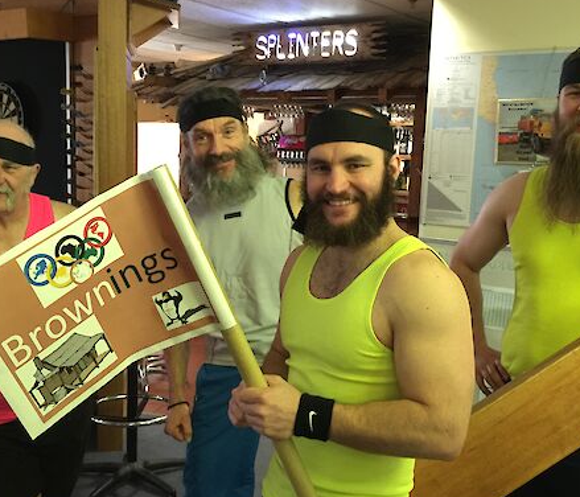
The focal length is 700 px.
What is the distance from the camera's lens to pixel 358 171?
1.30 m

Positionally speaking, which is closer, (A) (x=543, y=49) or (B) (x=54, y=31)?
(A) (x=543, y=49)

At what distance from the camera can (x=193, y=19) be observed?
6.92 metres

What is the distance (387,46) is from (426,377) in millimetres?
6047

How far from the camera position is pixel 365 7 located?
6.13 m

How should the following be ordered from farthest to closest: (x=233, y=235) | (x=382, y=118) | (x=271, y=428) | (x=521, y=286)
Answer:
(x=233, y=235)
(x=521, y=286)
(x=382, y=118)
(x=271, y=428)

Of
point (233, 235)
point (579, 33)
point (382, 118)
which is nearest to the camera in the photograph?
point (382, 118)

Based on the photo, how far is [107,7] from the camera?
326cm

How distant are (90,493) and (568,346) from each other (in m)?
2.79

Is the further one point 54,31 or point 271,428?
point 54,31

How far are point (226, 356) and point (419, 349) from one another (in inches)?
45.8

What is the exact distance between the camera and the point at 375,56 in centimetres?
664

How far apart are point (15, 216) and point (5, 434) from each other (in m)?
0.63

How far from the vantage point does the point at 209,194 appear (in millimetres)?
2254

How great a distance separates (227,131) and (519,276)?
3.40 ft

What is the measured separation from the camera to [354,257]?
4.24ft

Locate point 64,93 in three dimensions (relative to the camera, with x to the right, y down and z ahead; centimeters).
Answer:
(-135, -93, 424)

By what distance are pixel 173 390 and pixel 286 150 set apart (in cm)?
585

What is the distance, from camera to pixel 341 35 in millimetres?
6850

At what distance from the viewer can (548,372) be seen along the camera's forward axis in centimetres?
113

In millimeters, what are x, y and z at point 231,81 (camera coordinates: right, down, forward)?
(-621, -1787, 7579)

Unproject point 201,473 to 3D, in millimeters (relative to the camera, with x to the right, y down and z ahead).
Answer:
(-276, 703, 2155)

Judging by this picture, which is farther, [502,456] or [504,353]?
[504,353]
